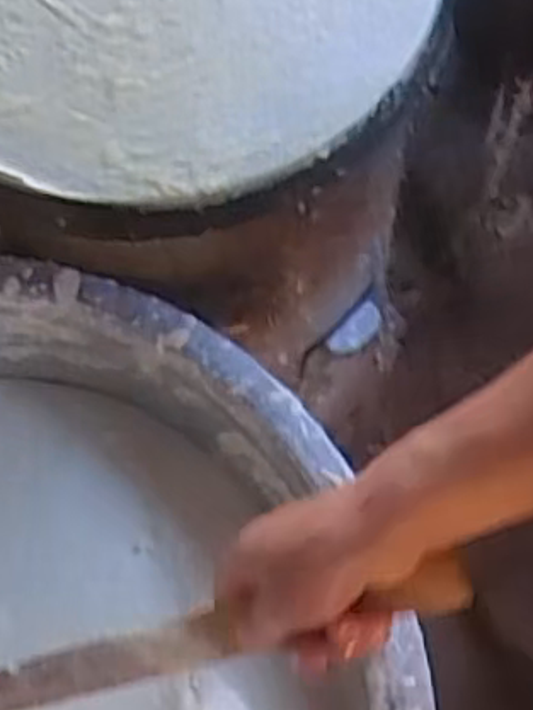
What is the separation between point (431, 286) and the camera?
1274 mm

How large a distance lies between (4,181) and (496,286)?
829 mm

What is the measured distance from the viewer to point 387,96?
0.566m

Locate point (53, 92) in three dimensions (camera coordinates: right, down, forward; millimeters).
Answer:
(-125, -154, 569)

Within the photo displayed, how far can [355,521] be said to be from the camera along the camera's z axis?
441 millimetres

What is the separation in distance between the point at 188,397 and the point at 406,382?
780 mm

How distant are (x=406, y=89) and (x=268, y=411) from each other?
21.2cm

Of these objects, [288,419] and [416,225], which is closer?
[288,419]

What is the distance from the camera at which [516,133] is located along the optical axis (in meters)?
0.956

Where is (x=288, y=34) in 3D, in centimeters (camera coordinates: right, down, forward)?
(1.3, -19.0, 57.7)

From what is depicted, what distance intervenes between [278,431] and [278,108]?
19.6 centimetres

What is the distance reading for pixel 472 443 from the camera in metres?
0.424

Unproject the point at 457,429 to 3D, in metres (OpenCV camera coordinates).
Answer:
(0.081, 0.031, 0.431)

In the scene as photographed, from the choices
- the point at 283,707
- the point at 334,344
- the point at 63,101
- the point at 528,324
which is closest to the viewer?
the point at 63,101

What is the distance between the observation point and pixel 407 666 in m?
0.560

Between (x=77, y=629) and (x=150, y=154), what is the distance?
30.6 centimetres

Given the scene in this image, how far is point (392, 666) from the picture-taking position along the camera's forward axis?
56.2 centimetres

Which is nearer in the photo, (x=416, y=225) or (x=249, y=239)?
(x=249, y=239)

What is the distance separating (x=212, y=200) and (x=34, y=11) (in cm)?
16.6

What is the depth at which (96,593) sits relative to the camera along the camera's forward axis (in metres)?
0.655

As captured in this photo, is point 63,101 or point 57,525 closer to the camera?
point 63,101

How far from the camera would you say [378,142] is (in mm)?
590

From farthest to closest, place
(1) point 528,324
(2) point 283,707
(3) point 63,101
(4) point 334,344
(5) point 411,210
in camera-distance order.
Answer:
(1) point 528,324
(5) point 411,210
(4) point 334,344
(2) point 283,707
(3) point 63,101
